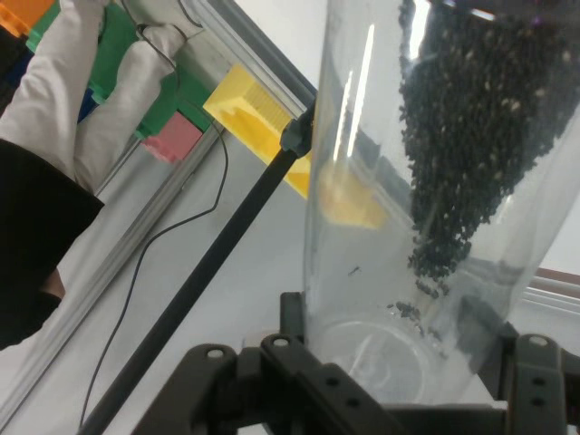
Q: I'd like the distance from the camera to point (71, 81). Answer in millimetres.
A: 1867 millimetres
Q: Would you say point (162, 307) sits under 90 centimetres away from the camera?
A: nope
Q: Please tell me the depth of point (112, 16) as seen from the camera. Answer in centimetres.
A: 219.4 centimetres
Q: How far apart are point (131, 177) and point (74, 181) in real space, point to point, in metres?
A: 1.365 metres
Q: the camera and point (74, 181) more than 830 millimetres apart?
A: yep
